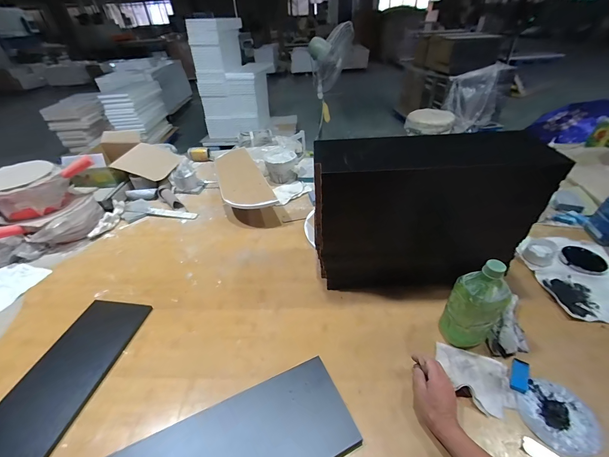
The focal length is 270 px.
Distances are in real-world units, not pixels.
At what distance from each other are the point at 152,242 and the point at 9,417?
0.495 metres

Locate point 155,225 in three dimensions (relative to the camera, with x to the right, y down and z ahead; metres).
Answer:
(-0.524, -0.011, 0.956)

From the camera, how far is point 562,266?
721mm

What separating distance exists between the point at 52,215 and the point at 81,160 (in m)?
0.197

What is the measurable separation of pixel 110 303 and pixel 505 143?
38.23 inches

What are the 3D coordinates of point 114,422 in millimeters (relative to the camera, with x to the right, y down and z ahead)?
(-342, 349, 490)

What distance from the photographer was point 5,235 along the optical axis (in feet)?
2.661

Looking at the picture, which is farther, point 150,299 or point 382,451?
point 150,299

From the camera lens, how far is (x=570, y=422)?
461 millimetres

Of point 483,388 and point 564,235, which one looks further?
point 564,235

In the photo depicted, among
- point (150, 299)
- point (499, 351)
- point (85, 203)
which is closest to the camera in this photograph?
point (499, 351)

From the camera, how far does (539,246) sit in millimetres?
741

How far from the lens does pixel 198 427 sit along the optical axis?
1.560ft

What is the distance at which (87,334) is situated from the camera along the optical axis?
2.062 ft

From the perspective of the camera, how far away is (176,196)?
3.553ft

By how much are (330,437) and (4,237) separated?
108.4 centimetres

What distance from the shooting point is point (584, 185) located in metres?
1.008

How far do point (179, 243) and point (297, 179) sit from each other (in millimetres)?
516

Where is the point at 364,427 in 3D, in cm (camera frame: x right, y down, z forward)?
(10.2, 34.4, 47.1)

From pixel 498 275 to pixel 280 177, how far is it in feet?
2.688

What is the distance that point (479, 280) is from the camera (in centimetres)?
49.3

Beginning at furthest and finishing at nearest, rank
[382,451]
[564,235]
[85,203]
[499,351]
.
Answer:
[85,203], [564,235], [499,351], [382,451]

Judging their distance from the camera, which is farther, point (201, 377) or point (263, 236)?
point (263, 236)
